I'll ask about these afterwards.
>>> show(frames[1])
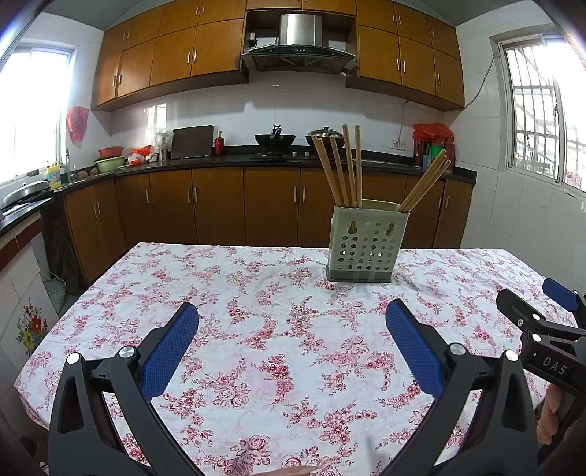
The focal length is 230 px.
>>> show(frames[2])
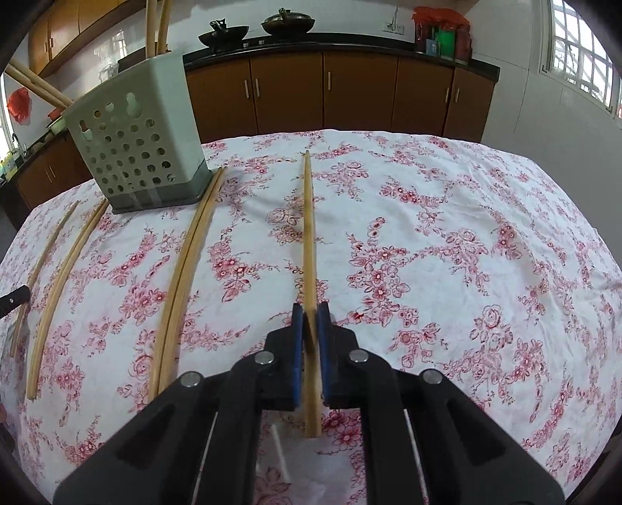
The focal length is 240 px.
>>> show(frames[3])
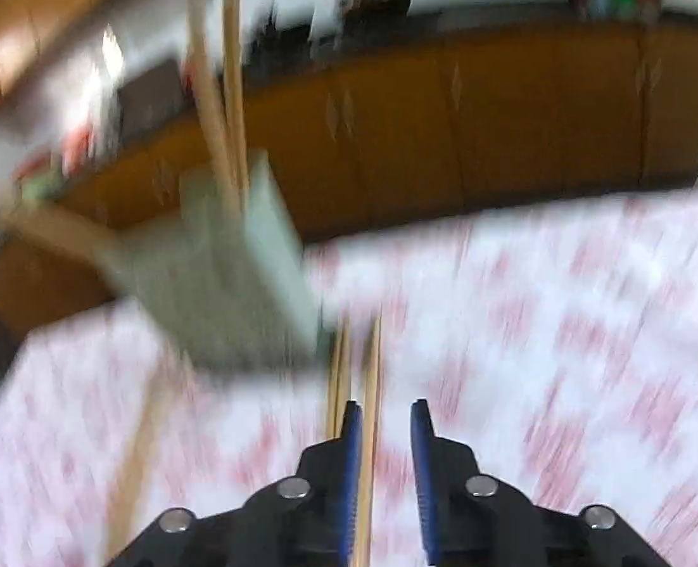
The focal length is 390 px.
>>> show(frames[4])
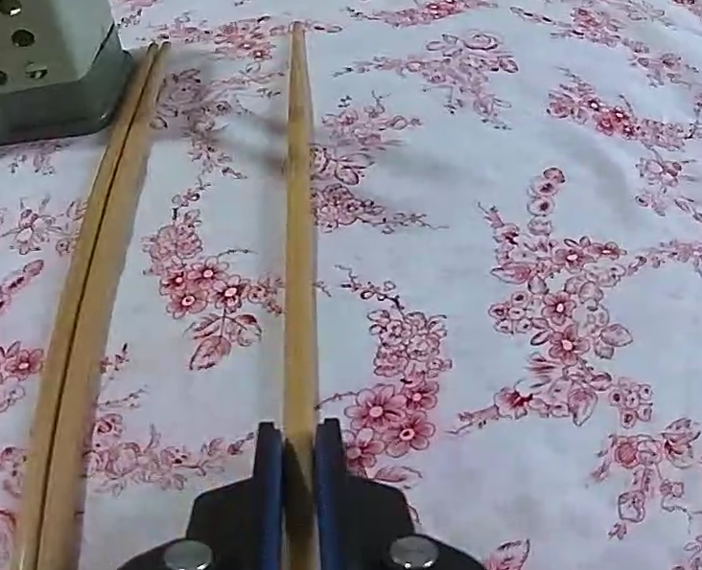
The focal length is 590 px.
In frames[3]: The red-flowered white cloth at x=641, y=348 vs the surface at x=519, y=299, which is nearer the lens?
The red-flowered white cloth at x=641, y=348

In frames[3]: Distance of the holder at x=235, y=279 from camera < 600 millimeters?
Yes

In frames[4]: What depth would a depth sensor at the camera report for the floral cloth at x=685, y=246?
169 millimeters

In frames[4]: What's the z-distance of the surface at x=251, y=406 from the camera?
137 millimeters

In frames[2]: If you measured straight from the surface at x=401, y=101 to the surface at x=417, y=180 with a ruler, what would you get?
1271 millimeters

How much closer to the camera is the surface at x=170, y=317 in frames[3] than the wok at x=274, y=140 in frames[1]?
1246 millimeters

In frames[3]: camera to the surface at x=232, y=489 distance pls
226 millimeters

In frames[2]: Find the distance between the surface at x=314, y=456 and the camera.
81 millimeters

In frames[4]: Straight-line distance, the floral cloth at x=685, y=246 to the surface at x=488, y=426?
95 millimeters

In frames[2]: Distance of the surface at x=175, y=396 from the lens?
55 millimeters

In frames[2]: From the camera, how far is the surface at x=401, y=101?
1109 millimeters

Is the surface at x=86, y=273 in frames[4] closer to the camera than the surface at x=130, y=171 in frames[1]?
Yes

